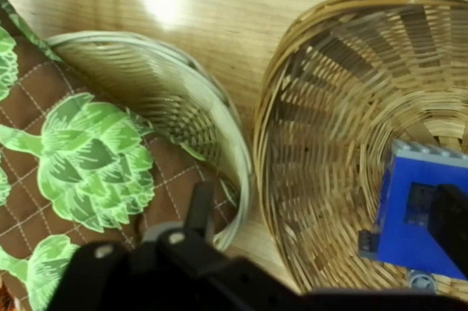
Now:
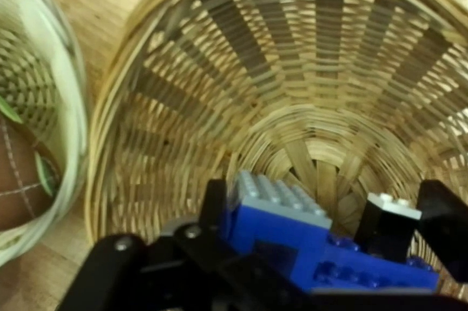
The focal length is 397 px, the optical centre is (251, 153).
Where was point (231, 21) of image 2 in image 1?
[338, 50]
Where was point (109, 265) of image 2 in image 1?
on the gripper
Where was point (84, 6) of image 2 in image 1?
[222, 62]
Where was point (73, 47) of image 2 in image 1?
[228, 100]
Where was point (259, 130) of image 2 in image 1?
[380, 122]
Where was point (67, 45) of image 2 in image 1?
[223, 100]
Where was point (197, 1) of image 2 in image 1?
[309, 47]
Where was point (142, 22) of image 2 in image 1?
[275, 74]
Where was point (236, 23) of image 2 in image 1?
[341, 50]
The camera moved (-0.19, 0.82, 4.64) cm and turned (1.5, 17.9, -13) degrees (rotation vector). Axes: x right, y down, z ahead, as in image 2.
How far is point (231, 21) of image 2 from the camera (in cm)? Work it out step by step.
Match in image 1: (338, 50)
Lens distortion: small
With the camera's turn undone = (338, 50) rotated by (-1.5, -17.9, 13) degrees = (232, 71)
Disparity in y = 71 - 21 = 50 px
Pixels from centre = 71 - 153 = -82 px
Depth = (focal length * move down - pixels from centre * move ahead) / disparity = (397 * 0.82 - (-82) * 4.64) / 50 = (325.54 - (-380.48)) / 50 = 706.02 / 50 = 14.1 cm
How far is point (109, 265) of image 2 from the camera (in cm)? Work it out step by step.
Match in image 1: it moves with the camera, so can't triangulate
Estimated depth ≈ 9.9 cm
